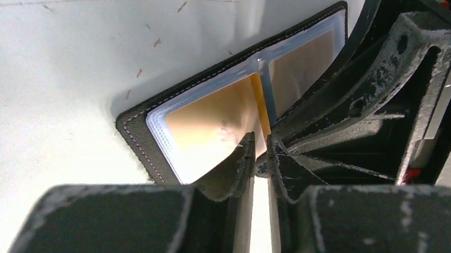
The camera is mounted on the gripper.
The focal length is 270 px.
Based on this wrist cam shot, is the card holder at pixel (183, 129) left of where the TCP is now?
yes
